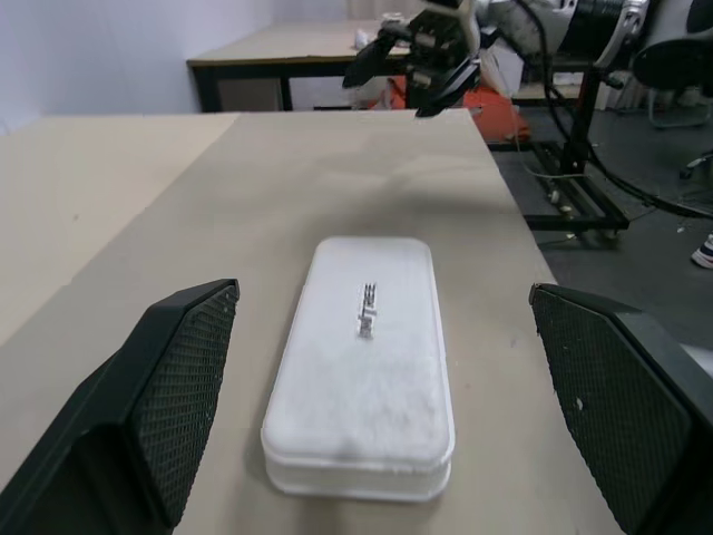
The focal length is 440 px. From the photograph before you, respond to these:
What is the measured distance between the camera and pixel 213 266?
0.35 meters

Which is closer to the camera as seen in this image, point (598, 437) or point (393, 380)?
point (598, 437)

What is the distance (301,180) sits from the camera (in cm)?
49.4

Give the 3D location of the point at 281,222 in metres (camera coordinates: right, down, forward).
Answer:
(-0.069, -0.045, 0.411)

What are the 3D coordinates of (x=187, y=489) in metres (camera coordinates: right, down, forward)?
(-0.028, 0.037, 0.074)

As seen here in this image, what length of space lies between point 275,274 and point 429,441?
0.19 m

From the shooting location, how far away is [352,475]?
18.6 centimetres

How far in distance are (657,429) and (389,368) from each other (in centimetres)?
16.2

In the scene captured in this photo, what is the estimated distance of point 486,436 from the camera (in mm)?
213

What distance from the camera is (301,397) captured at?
0.672 ft

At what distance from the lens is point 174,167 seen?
54.6cm

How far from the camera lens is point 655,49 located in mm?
335

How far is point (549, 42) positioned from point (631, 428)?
0.39m

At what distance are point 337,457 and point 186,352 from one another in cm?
13.2

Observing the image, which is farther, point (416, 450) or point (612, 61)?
point (612, 61)

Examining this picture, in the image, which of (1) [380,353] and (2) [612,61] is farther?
(2) [612,61]

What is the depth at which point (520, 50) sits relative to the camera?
0.38m
